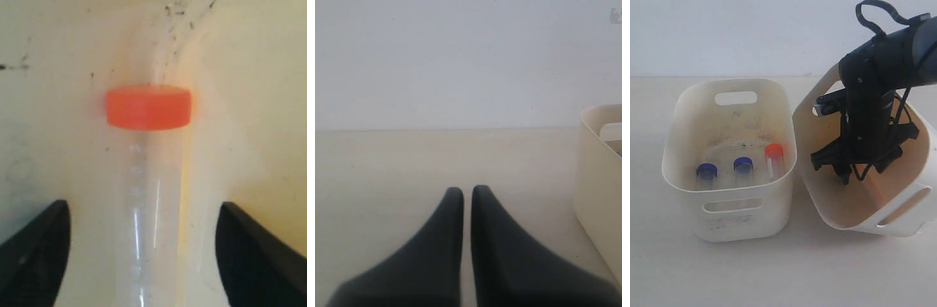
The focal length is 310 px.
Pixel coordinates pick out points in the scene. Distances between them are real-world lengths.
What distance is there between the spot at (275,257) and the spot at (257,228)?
0.6 inches.
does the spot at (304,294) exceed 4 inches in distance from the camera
No.
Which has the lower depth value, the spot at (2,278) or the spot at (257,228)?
The spot at (2,278).
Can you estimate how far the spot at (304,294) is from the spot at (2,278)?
2.5 inches.
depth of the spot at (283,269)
3.0 inches.
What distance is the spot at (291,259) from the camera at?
3.2 inches.
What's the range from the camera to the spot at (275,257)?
3.2 inches.
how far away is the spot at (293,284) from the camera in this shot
2.7 inches.
